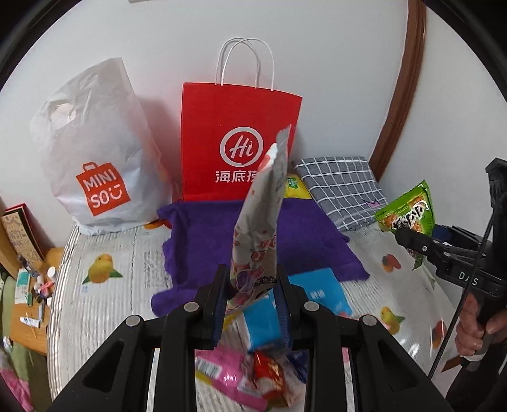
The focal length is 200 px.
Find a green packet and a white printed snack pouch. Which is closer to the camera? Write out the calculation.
Green packet: pixel (411, 210), depth ≈ 14.7 cm
White printed snack pouch: pixel (254, 248), depth ≈ 8.5 cm
Comparison: 8.5 < 14.7
Answer: white printed snack pouch
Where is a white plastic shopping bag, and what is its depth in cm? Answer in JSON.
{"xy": [99, 153], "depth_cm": 22.0}
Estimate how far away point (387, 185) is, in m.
0.628
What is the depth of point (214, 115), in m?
0.292
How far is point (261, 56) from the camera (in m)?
0.313
